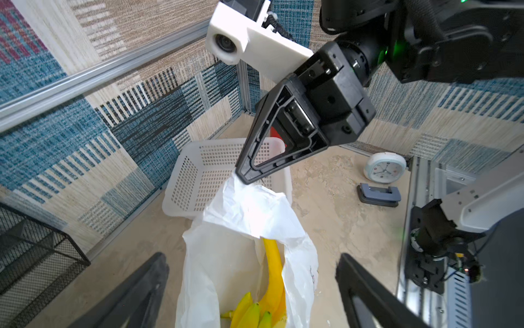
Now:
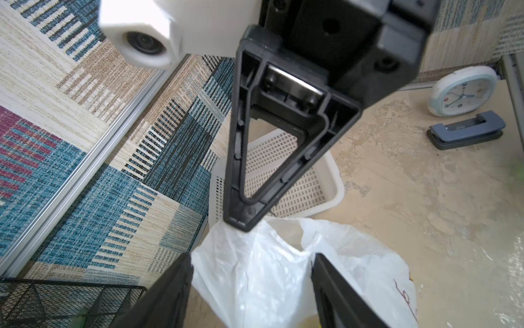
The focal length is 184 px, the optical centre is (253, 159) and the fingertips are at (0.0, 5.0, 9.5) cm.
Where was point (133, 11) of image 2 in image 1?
[231, 26]
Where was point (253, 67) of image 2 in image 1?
[285, 95]
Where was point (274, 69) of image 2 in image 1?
[296, 103]
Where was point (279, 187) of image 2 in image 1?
[272, 167]
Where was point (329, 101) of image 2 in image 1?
[315, 133]
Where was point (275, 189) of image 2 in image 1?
[269, 168]
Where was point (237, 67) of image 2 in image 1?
[277, 91]
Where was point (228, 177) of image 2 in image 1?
[247, 149]
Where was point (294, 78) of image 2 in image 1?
[304, 113]
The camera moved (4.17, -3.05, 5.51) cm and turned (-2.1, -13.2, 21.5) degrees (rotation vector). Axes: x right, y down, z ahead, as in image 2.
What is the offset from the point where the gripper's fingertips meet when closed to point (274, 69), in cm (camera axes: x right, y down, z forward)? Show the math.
Same point in image 1: (296, 103)
Lens distortion: small, but non-square pixels can throw off triangulation
Depth ≈ 8.0 cm
Right of the camera ≈ 0.9 cm
Down from the camera ≈ -3.7 cm
From the fingertips = (right, down, depth) − fingertips = (0.9, -3.7, 8.0) − (0.0, 5.0, 9.5) = (0.9, -8.7, -1.5) cm
Is that point where the fingertips would close? no
